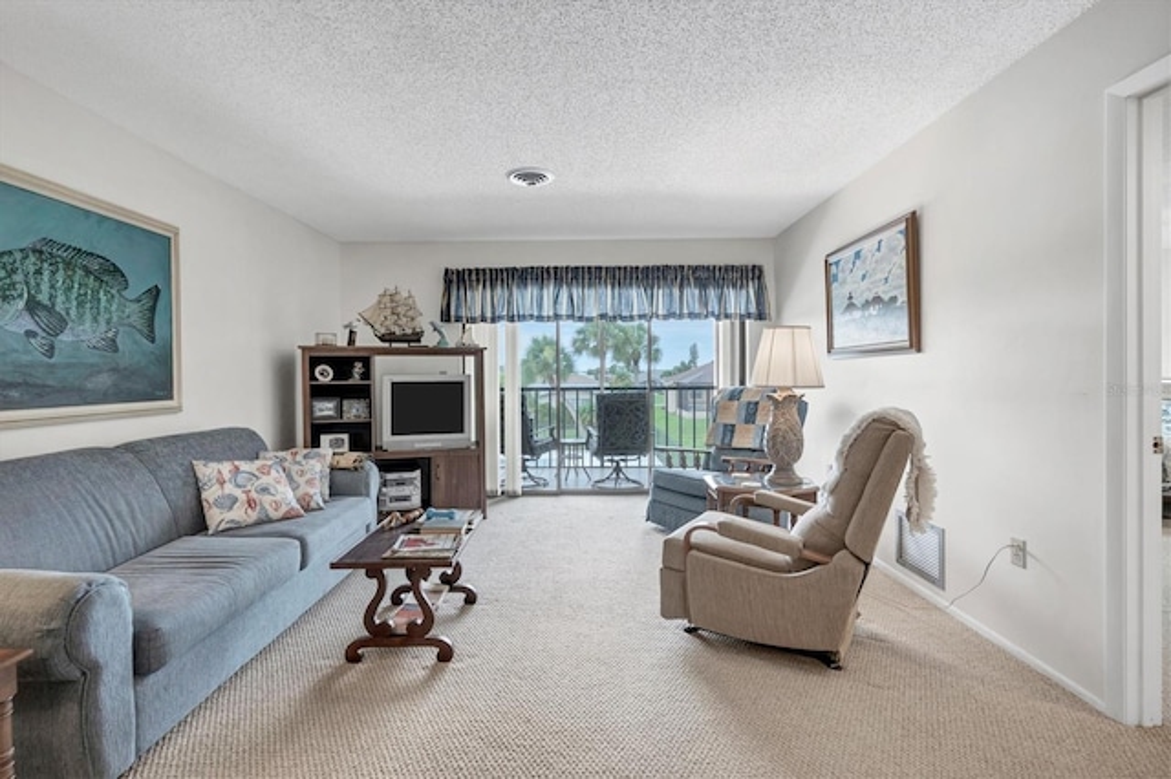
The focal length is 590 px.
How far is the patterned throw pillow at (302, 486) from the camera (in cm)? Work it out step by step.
Endpoints: (299, 460), (308, 512)
Actual span ≈ 29.7 cm
Apparent span = sqrt((308 - 299)^2 + (512 - 460)^2) = 53 px
Depth = focal length * actual span / apparent span = 590 * 29.7 / 53 = 330.6 cm
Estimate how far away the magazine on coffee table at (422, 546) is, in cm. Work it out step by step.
Endpoints: (387, 550), (459, 548)
Actual span ≈ 30.5 cm
Apparent span = sqrt((459 - 387)^2 + (550 - 548)^2) = 72 px
Depth = focal length * actual span / apparent span = 590 * 30.5 / 72 = 249.9 cm
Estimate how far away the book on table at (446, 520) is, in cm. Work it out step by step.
Endpoints: (418, 521), (478, 521)
Actual span ≈ 28.8 cm
Apparent span = 478 - 418 = 60 px
Depth = focal length * actual span / apparent span = 590 * 28.8 / 60 = 283.2 cm
